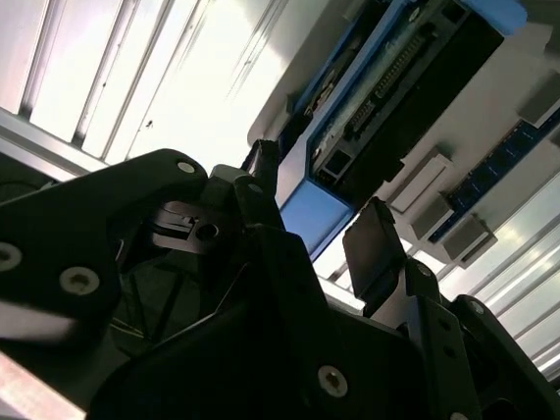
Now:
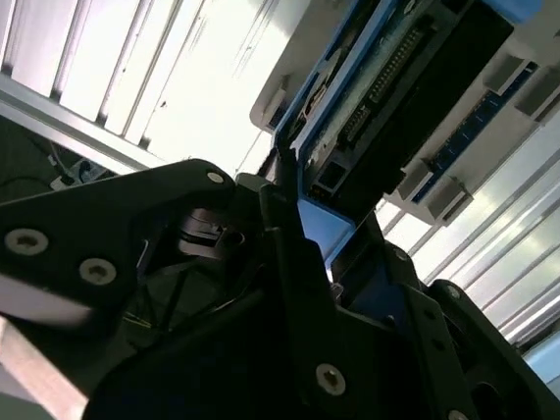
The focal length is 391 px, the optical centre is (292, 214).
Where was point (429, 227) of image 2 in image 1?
[444, 265]
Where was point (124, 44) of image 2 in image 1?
[103, 55]
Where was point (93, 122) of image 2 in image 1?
[69, 143]
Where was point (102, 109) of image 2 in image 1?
[79, 128]
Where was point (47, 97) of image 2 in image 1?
[15, 114]
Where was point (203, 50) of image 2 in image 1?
[195, 65]
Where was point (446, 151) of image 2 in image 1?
[469, 186]
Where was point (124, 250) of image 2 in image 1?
on the gripper
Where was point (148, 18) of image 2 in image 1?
[132, 26]
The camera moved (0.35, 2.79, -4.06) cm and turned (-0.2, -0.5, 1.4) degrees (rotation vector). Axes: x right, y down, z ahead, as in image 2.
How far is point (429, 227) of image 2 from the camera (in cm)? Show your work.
In image 1: (444, 265)
Lens distortion: small
Without the rotation = (444, 265) rotated by (0.2, 0.5, -1.4) degrees = (449, 260)
Parallax in y = 260 - 227 = 33 px
Pixels from centre = 260 - 214 = 46 px
Depth = (focal length * move down - pixels from centre * move ahead) / parallax = (391 * 2.79 - 46 * (-4.06)) / 33 = (1090.89 - (-186.76)) / 33 = 1277.65 / 33 = 38.7 cm
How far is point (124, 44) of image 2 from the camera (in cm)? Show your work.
In image 1: (103, 55)
Lens distortion: small
Without the rotation = (103, 55) rotated by (0.2, 0.5, -1.4) degrees = (103, 59)
Parallax in x = 103 - 124 = -21 px
Pixels from centre = 103 - 292 = -189 px
Depth = (focal length * move right - pixels from centre * move ahead) / parallax = (391 * 0.35 - (-189) * (-4.06)) / (-21) = (136.85 - 767.34) / (-21) = -630.49 / (-21) = 30.0 cm
